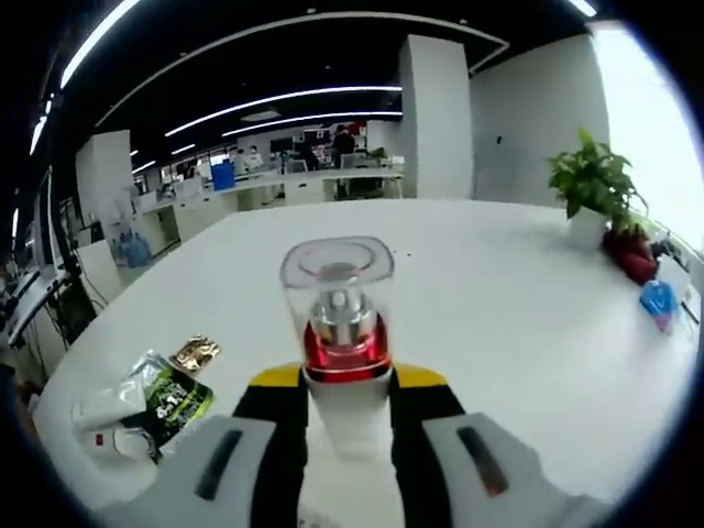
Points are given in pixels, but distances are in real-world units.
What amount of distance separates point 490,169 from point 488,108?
902 millimetres

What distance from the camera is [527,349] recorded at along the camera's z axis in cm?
20.3

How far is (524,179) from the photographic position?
1955 millimetres

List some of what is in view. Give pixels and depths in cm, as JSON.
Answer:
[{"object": "pump bottle", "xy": [337, 331], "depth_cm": 8.0}]

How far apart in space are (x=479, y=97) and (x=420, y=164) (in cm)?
169.3

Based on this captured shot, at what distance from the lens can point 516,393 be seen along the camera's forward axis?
158 mm

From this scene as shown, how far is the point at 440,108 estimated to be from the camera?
1.96 m

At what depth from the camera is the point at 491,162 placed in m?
2.46

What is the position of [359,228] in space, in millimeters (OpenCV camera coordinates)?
(26, -95, 632)

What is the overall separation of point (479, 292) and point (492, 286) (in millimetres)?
34

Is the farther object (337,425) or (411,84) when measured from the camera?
(411,84)

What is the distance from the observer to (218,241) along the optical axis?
24.84 inches

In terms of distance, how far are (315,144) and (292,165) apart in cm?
95.9

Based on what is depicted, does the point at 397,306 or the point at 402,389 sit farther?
the point at 397,306

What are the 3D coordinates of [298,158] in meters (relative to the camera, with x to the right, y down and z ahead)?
(-0.943, -1.913, 3.887)

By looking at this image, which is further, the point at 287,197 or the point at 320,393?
the point at 287,197

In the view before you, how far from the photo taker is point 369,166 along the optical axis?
10.908 ft

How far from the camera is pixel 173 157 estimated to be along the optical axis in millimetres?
3949
